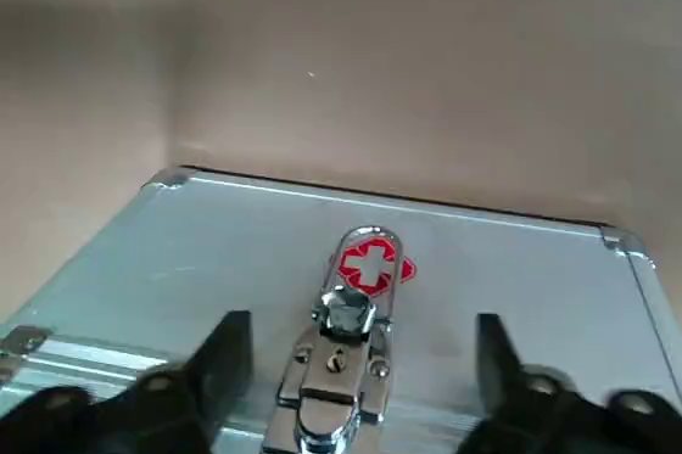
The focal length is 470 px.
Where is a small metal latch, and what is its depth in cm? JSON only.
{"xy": [334, 390], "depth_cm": 13.8}
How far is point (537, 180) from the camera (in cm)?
22.3
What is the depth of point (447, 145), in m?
0.221
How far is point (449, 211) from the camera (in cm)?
22.6
